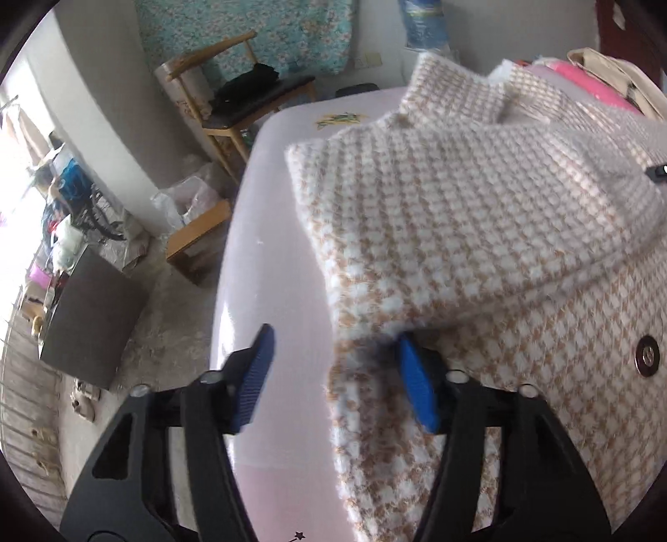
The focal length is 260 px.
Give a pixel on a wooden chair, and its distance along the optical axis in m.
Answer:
(246, 99), 0.776 m

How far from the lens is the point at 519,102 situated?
0.206 metres

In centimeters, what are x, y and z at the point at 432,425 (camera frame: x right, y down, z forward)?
(2.9, 4.8, 6.2)

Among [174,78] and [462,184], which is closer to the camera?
[462,184]

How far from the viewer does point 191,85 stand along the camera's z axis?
896 millimetres

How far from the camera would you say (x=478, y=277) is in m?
0.111

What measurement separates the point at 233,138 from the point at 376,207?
2.582ft

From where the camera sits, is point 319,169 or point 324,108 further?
point 324,108

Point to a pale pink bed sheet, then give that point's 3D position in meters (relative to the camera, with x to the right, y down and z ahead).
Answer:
[271,271], at (-0.045, 0.003, 0.176)

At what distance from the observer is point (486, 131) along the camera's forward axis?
0.184 meters

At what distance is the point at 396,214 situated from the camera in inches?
5.59

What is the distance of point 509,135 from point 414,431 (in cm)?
24.6

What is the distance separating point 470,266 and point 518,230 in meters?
0.048

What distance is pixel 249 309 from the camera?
0.164 m

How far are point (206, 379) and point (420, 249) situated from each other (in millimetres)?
112

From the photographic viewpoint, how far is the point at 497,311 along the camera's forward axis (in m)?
0.111

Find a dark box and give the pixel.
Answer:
[91, 316]

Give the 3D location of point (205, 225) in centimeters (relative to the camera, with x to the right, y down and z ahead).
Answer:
(-44.2, -14.0, 78.6)

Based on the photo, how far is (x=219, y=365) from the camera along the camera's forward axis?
150 millimetres

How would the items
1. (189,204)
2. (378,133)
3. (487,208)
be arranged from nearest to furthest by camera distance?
(487,208), (378,133), (189,204)

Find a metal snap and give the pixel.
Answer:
(645, 355)
